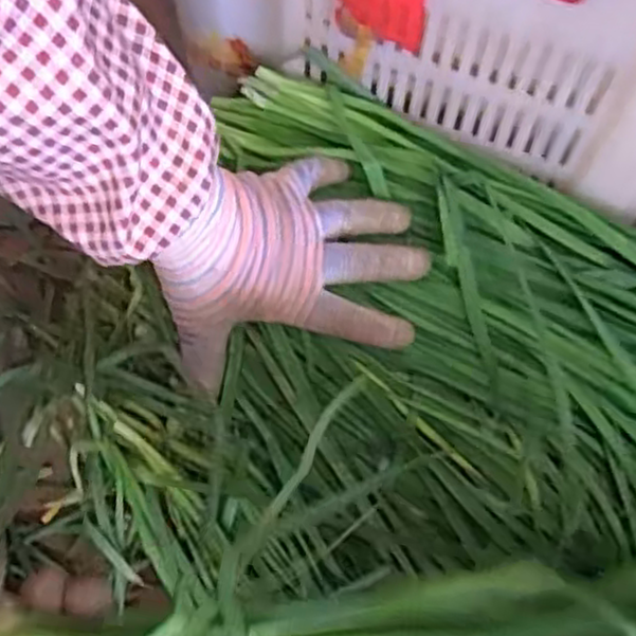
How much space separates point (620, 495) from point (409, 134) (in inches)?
9.98

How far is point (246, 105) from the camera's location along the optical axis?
1.699 feet

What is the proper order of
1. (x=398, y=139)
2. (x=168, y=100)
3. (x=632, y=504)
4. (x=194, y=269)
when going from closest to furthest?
(x=168, y=100)
(x=194, y=269)
(x=632, y=504)
(x=398, y=139)

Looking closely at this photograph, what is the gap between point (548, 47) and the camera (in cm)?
43.4

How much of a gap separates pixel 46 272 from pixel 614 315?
0.433 m

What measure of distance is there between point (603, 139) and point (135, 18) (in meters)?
0.270

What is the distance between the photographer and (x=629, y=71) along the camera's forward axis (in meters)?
0.427

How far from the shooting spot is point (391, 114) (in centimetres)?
50.5

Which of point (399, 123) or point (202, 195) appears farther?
point (399, 123)

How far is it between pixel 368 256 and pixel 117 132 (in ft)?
0.590

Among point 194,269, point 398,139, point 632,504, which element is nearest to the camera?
point 194,269

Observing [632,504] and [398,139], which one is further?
[398,139]

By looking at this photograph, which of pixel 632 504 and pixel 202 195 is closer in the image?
pixel 202 195

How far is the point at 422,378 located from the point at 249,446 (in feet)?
0.379

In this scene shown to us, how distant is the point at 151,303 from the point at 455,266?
185mm

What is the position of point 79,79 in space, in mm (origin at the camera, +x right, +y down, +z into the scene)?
(-93, -90, 308)

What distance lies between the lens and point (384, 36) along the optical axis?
0.460 meters

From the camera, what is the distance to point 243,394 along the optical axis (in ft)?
1.556

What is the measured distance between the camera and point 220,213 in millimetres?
400

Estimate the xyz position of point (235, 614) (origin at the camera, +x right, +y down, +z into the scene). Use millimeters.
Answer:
(-31, 111, 275)

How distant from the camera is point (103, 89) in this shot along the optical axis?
0.317 metres

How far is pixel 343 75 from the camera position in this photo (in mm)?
500

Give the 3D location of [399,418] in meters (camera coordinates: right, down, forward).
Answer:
(0.047, 0.060, 0.448)
